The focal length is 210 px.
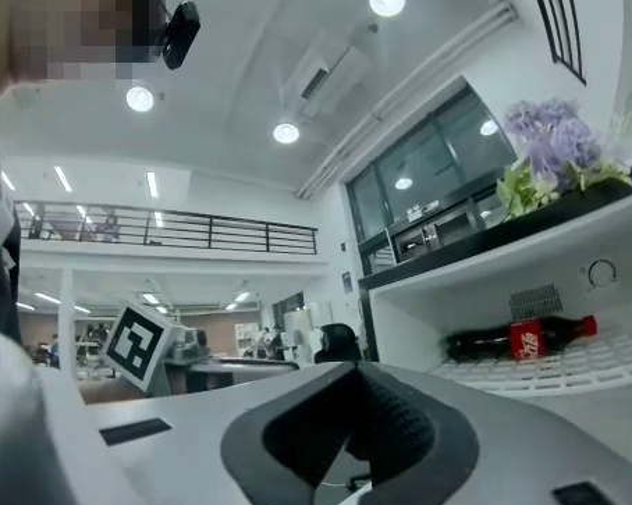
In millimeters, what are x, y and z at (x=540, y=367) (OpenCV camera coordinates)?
(285, 153, 155)

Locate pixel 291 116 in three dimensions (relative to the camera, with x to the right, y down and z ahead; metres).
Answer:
(-0.548, -2.633, 3.747)

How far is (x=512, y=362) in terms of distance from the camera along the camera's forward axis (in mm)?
208

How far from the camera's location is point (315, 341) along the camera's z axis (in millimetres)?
4172

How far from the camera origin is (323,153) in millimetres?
4687

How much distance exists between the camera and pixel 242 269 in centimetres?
408.0

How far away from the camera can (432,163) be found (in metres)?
3.174

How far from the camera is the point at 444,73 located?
2.471 meters

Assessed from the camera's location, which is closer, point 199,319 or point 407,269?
point 407,269

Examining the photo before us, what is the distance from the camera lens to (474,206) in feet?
8.474

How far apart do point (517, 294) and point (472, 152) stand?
3494 mm

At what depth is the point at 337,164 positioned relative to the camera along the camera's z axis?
14.999 feet

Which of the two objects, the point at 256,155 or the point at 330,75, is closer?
the point at 330,75

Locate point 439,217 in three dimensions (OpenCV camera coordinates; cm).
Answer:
(202.3, -60.1, 308.1)

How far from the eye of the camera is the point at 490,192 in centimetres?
236.9

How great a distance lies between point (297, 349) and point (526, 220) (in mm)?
4797

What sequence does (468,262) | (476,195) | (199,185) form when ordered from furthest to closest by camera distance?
1. (199,185)
2. (476,195)
3. (468,262)

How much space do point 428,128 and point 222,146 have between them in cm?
410.1

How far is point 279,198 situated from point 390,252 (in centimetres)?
301.6

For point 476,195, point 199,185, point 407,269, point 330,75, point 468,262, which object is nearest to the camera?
point 468,262

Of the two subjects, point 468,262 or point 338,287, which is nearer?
point 468,262

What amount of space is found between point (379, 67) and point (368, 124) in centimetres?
107.4

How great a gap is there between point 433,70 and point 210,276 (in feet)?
17.492
